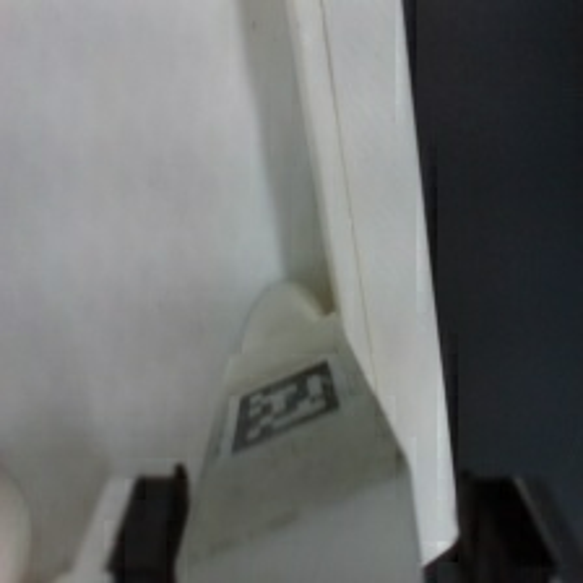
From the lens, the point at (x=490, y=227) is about 15.3cm away.
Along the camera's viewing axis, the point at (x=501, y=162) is 15.0cm out.
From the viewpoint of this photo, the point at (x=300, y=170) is 14.0cm away.
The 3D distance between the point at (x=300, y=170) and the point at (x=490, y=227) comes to 7.3cm.
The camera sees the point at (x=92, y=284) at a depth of 13.8cm.
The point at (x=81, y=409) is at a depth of 14.4cm.
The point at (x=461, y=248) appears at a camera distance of 15.3cm.
